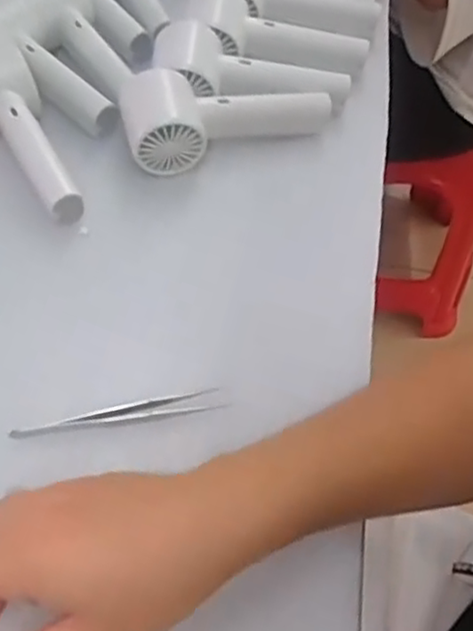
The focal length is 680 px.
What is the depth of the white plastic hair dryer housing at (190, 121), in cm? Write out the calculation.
Edge pixels: (130, 152), (327, 94)
Real span across the view: about 16.0 cm
Apparent span = sqrt((327 - 130)^2 + (152 - 94)^2) = 205 px
Depth = focal length * real span / apparent span = 680 * 16.0 / 205 = 53.1 cm
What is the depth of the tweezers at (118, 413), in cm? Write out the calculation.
Edge pixels: (8, 434), (220, 398)
Real span across the view: about 12.6 cm
Apparent span = sqrt((220 - 8)^2 + (434 - 398)^2) = 215 px
Depth = focal length * real span / apparent span = 680 * 12.6 / 215 = 39.9 cm
